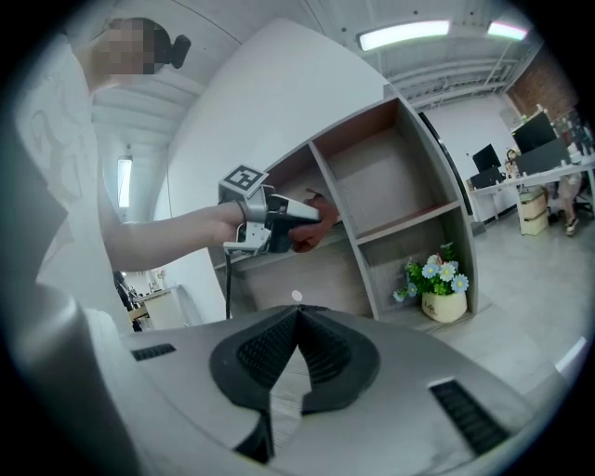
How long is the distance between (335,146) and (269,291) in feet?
2.129

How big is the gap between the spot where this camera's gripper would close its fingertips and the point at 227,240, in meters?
0.159

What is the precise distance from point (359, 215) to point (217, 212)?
387 mm

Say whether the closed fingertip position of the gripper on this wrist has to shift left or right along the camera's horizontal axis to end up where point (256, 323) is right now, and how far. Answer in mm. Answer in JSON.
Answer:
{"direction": "left", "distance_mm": 18}

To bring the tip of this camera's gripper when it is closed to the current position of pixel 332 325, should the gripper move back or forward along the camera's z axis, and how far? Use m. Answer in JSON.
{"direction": "back", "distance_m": 0.034}

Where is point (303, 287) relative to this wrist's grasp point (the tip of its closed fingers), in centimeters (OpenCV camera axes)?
(3.1, 16.1, 43.9)

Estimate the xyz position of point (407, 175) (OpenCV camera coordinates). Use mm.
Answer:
(323, -175, 330)

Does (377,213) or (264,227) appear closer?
(264,227)

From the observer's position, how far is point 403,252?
36.5 cm

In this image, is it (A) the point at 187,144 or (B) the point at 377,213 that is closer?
(B) the point at 377,213

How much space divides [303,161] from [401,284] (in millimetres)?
503

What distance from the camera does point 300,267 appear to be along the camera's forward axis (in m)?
0.538

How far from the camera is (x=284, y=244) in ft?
0.872

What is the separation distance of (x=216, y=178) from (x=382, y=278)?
3.288 feet

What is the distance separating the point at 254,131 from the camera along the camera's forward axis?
0.586m

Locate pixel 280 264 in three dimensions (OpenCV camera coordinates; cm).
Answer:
(-7.3, 12.5, 58.1)

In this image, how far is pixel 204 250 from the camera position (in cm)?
93.2

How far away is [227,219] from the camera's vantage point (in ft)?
0.694

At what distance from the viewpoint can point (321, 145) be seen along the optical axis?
14.05 inches

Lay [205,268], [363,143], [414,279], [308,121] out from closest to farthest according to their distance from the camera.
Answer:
[414,279] → [363,143] → [308,121] → [205,268]

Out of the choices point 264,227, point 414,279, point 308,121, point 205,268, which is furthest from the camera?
point 205,268

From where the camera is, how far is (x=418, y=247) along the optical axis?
13.46 inches

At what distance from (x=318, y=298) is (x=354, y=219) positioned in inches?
13.01

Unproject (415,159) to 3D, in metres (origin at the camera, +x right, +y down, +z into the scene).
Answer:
(0.344, -0.221, 0.309)

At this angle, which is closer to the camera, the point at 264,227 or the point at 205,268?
the point at 264,227

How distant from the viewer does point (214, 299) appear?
38.07 inches

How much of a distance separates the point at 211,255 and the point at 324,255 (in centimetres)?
54.1
